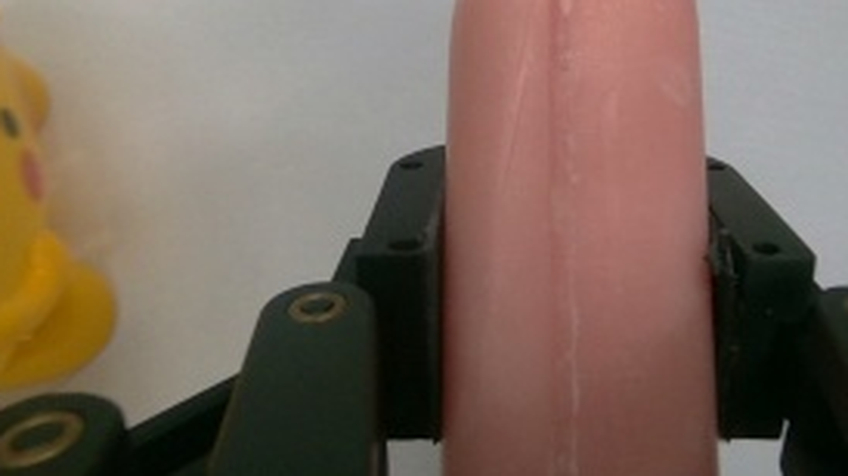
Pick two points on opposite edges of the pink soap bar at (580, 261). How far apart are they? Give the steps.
Real span: about 3.1 cm
Edges: (446, 264), (703, 260)
Span in pixels = sqrt((703 - 446)^2 + (264 - 260)^2) = 257 px
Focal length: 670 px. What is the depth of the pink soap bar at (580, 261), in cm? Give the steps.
Depth = focal length * real span / span in pixels = 670 * 3.1 / 257 = 8.1 cm
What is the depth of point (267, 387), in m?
0.063
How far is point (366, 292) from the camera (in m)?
0.079
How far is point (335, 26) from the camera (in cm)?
18.9
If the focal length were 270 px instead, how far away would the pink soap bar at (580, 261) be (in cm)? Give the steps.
Depth = focal length * real span / span in pixels = 270 * 3.1 / 257 = 3.3 cm
